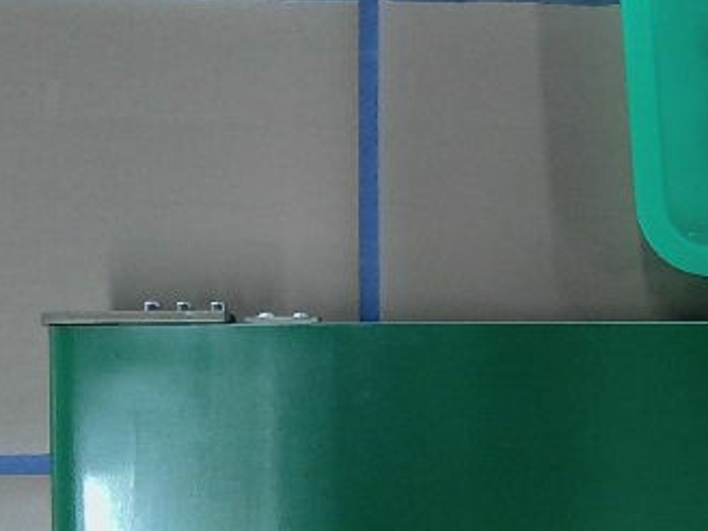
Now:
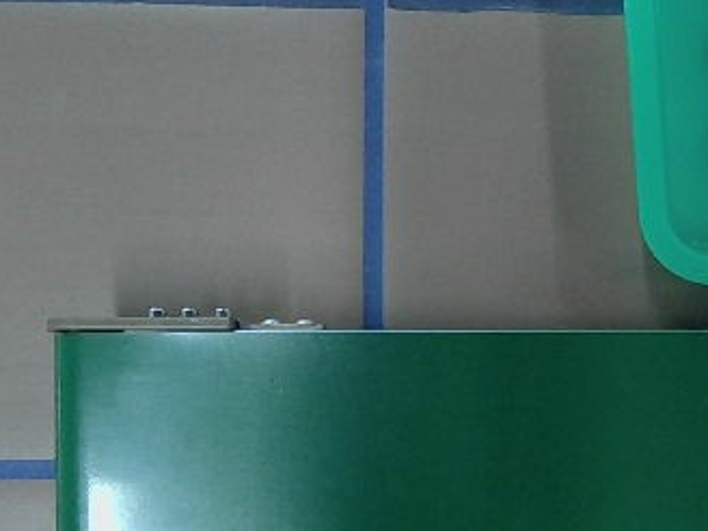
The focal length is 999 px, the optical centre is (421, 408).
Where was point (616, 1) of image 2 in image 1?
out of view
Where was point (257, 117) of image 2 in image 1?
[252, 110]
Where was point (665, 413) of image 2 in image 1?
[663, 405]
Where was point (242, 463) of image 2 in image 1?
[238, 456]
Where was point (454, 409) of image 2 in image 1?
[450, 401]
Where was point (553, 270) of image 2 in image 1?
[550, 262]
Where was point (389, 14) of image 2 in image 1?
[383, 4]
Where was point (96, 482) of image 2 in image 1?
[91, 476]
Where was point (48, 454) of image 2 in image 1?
[44, 448]
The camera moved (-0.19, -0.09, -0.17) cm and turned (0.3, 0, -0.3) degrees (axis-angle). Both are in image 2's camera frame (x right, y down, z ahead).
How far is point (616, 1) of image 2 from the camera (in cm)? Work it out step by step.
In image 1: out of view, so can't triangulate
Estimated depth: about 51.4 cm
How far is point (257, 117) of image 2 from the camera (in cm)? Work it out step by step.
In image 1: (252, 110)
Lens distortion: small
With the camera's turn undone = (252, 110) rotated by (-0.3, 0, 0.3) degrees = (254, 115)
Parallax in x = 254 - 257 = -3 px, too small to triangulate
Estimated depth: about 50.6 cm
